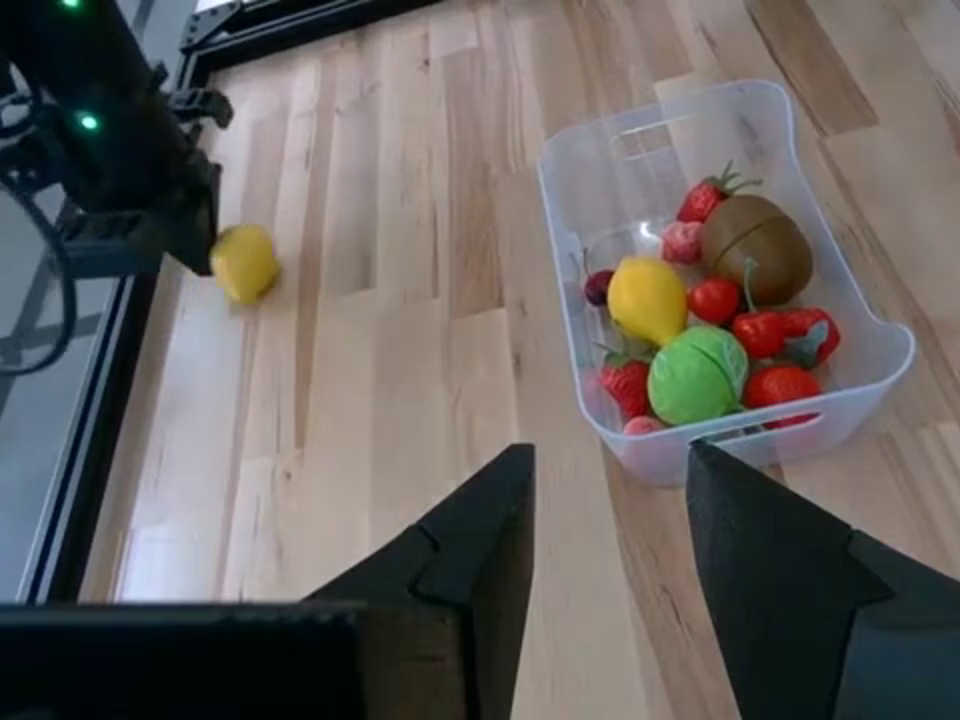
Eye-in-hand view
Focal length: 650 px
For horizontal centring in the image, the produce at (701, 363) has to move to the left.
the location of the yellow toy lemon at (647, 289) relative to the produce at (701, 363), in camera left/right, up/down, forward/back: 20 mm to the left, 40 mm up and 42 mm forward
